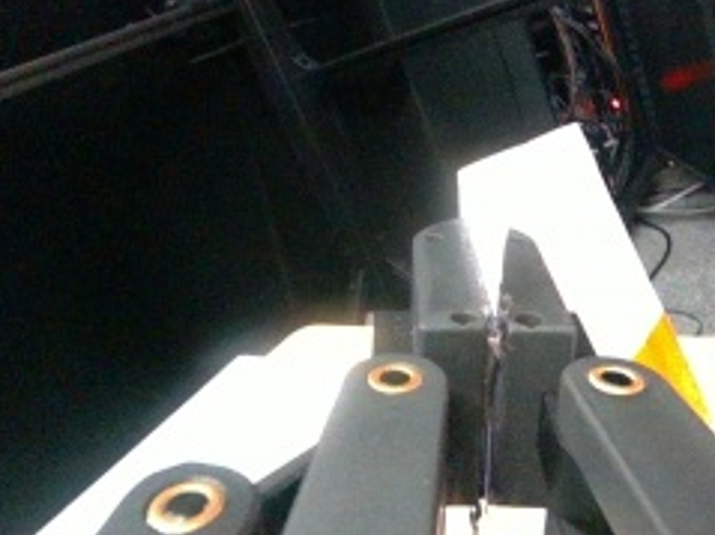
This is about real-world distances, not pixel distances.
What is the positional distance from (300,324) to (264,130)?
43.8 cm

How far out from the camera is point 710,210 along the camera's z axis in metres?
1.726

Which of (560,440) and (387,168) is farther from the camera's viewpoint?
(387,168)

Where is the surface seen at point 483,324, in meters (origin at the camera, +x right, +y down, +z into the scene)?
(0.016, 0.007, 0.082)

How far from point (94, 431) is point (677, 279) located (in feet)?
4.247

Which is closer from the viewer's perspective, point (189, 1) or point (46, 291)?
point (46, 291)

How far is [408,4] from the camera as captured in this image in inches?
57.51

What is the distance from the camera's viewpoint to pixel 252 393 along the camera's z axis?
556mm

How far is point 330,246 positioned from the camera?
1.554 metres

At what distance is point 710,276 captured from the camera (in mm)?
1472

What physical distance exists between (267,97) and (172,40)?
0.225 m

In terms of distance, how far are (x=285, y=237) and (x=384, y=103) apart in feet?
1.356

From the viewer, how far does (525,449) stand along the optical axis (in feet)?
0.270

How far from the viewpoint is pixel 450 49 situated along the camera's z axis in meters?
1.515

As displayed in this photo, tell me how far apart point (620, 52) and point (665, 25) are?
0.263 m

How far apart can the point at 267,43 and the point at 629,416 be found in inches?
53.67

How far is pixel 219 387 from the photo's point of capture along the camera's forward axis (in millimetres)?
594

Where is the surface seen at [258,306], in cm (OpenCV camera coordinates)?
(-20.6, 8.1, 139.8)

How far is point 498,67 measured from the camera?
4.849 feet

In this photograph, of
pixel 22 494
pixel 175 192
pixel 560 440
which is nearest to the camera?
pixel 560 440

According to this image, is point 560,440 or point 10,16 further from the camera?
point 10,16

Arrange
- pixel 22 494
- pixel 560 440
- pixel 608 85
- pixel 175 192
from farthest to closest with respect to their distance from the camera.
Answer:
pixel 608 85 > pixel 175 192 > pixel 22 494 > pixel 560 440

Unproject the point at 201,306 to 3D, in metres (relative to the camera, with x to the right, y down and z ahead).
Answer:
(-0.302, 0.075, 1.303)
